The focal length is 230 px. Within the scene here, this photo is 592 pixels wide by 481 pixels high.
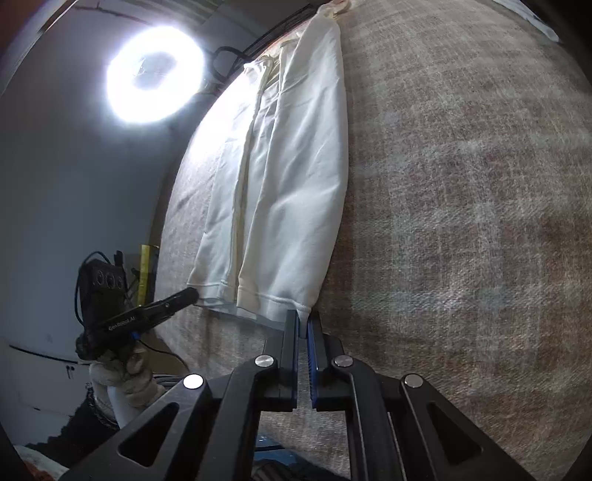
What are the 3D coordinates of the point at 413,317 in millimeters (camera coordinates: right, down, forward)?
(60, 31, 104)

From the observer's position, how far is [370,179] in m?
0.136

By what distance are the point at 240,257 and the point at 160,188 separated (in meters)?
2.443

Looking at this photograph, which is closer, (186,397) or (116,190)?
(186,397)

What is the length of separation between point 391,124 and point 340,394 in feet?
0.531

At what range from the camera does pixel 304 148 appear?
0.565 feet

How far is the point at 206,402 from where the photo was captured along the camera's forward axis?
0.198 ft

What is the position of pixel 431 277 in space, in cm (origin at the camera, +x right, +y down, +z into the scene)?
(6.8, 1.0, 10.1)

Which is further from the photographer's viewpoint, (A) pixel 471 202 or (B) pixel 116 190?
(B) pixel 116 190

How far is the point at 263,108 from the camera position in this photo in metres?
0.247

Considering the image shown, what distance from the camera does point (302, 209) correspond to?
0.521 feet

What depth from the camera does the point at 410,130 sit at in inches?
4.68

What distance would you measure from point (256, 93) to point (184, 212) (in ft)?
0.841

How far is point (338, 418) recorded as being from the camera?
11.7cm

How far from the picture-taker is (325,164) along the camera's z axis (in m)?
0.153

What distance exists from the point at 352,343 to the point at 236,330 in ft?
0.423

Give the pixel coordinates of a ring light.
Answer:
(155, 73)

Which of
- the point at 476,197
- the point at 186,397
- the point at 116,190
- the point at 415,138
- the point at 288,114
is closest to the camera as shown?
the point at 186,397
